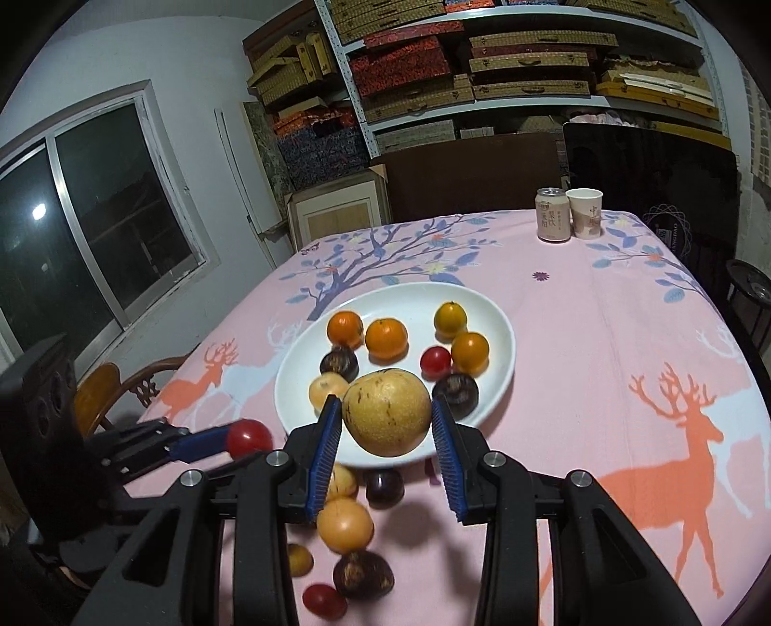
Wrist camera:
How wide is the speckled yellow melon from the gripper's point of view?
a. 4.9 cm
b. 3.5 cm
b.

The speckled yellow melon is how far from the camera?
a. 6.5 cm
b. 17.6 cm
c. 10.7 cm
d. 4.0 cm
c.

